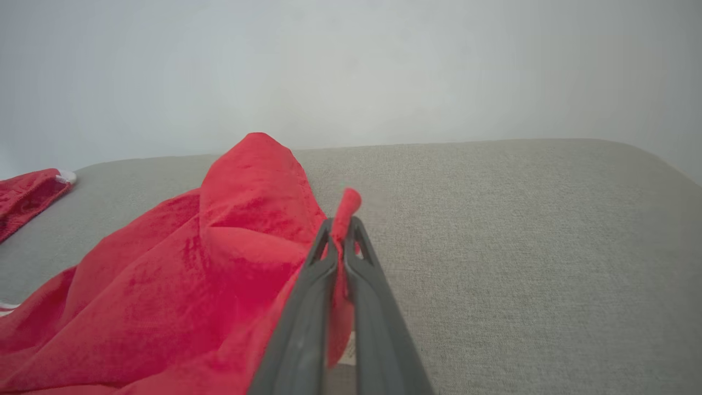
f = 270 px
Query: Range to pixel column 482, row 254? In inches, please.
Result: 9.0
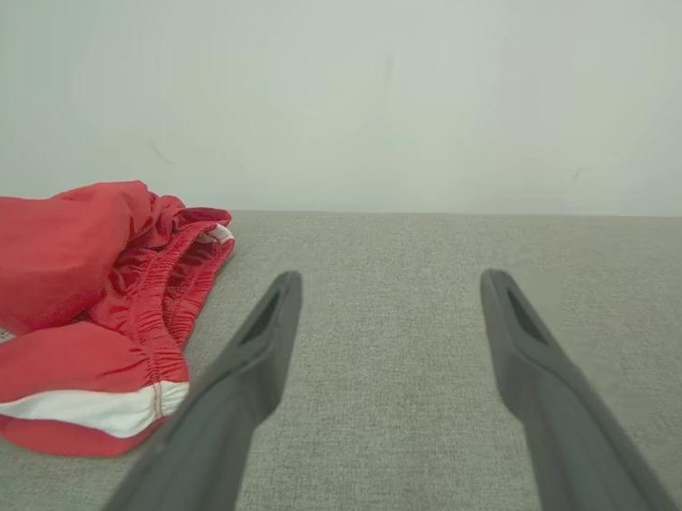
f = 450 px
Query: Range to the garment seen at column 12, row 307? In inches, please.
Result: 9.2
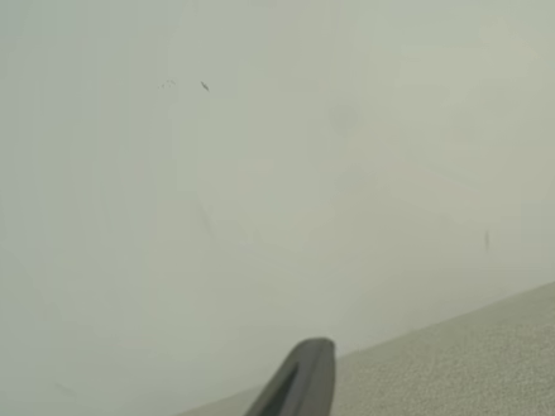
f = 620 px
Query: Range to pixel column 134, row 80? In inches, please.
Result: 28.1
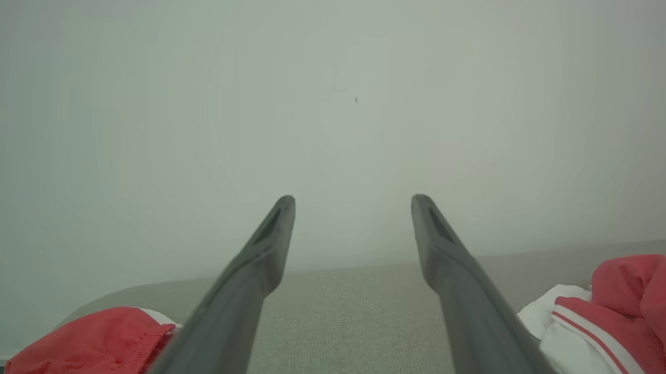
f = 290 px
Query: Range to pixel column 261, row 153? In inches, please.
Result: 21.4
